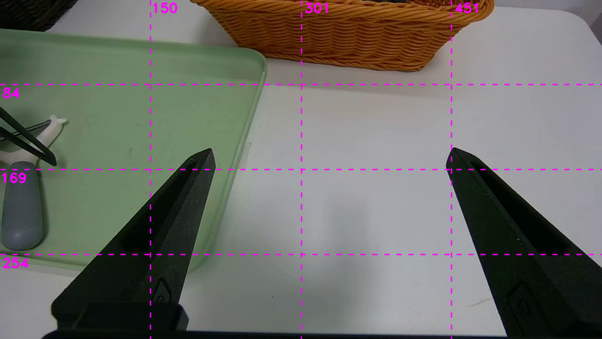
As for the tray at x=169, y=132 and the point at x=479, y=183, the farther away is the tray at x=169, y=132.
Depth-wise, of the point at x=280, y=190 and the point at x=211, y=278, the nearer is the point at x=211, y=278.
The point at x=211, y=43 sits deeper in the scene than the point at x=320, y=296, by 180mm.
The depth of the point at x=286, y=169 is 279mm.
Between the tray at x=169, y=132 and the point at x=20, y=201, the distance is 128mm.
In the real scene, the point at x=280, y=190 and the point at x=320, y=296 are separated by 94mm, point to point.
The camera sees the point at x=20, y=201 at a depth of 243mm.
